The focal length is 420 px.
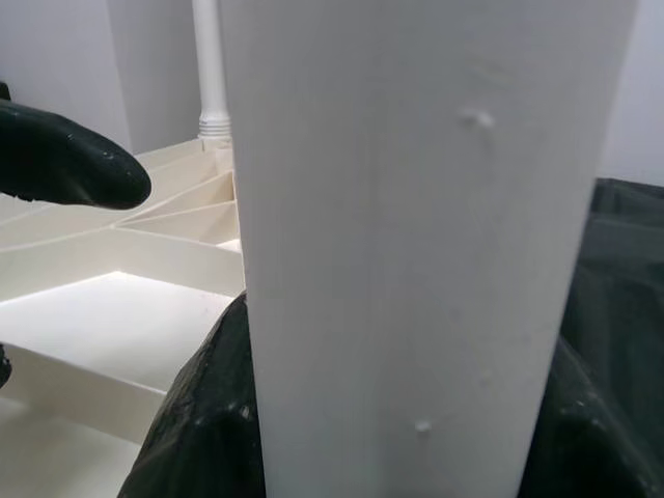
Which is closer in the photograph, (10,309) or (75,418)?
(75,418)

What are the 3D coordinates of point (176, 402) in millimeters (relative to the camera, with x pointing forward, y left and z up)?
(58, 22, -22)

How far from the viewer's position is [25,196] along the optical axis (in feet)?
0.388

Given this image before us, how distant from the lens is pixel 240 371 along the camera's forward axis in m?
0.061

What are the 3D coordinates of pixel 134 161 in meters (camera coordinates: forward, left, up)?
(0.116, 0.056, 0.023)

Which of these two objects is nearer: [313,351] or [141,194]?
[313,351]

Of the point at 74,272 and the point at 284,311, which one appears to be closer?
the point at 284,311

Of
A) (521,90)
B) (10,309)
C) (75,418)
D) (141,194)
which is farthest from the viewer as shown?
(10,309)

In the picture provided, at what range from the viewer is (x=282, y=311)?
2.13 inches

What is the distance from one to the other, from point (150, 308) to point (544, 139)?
0.816 ft

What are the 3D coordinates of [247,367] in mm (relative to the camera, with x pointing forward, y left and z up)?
(61, 13, -18)

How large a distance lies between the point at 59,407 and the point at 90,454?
0.099 ft

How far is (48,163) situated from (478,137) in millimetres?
109

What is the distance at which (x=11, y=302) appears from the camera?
250mm

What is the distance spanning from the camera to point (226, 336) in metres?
0.066

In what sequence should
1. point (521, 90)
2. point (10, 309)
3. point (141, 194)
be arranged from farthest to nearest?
point (10, 309), point (141, 194), point (521, 90)

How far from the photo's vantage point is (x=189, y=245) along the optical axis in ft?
0.939

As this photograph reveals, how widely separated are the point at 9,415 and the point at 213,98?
1.440 feet

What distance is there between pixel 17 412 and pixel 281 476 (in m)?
0.167

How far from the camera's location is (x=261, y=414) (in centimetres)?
6.0

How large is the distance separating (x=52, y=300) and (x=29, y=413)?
103 mm

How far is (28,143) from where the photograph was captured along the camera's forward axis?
0.105m

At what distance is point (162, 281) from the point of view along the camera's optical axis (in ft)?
0.920
